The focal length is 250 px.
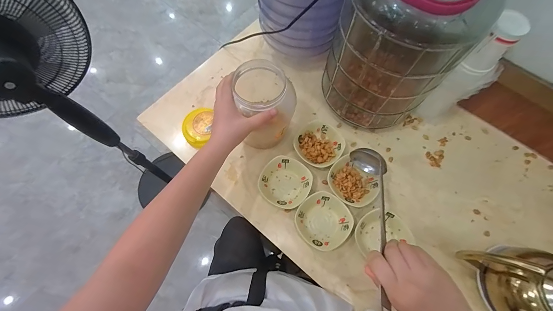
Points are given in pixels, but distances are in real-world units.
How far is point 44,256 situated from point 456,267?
1660 millimetres

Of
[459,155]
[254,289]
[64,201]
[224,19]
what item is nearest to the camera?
[254,289]

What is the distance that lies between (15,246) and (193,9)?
163.0 centimetres

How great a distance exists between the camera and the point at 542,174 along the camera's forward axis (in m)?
0.545

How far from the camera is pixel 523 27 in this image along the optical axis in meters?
0.388

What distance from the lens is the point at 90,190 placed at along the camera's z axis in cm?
129.5

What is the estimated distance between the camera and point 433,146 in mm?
567

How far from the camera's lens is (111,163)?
4.392 feet

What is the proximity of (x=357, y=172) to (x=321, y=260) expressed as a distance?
0.192 m

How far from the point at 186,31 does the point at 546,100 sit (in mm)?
1705

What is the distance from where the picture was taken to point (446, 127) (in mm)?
582

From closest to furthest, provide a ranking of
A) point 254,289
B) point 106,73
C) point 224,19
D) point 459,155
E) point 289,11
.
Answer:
point 254,289 < point 289,11 < point 459,155 < point 106,73 < point 224,19

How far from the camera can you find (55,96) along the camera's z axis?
0.603 meters

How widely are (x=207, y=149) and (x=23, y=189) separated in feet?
4.909

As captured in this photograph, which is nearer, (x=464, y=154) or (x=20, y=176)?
(x=464, y=154)

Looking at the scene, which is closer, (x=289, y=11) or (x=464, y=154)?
(x=289, y=11)

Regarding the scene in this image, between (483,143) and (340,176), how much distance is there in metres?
0.350

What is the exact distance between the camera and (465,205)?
0.521m

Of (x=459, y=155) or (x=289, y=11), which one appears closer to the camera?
(x=289, y=11)

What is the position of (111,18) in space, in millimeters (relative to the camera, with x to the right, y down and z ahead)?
(-1042, -862, 1579)

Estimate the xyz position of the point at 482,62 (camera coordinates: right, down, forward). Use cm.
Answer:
(35.4, -16.0, 43.1)

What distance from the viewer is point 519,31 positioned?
0.388 metres

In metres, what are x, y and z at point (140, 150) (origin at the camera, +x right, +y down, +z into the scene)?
(-0.759, -0.030, 1.397)
